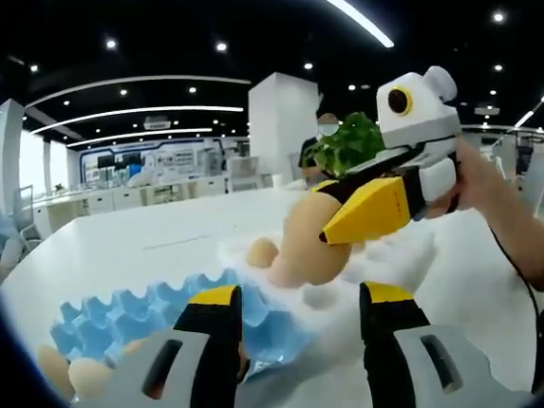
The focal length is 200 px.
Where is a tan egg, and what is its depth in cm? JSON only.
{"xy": [306, 260], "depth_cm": 10.3}
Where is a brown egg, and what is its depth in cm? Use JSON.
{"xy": [262, 253], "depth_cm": 23.0}
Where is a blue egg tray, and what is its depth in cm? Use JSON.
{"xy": [281, 339], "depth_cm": 12.1}
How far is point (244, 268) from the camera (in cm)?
22.0
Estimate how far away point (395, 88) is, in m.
0.149
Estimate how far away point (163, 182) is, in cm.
254.4
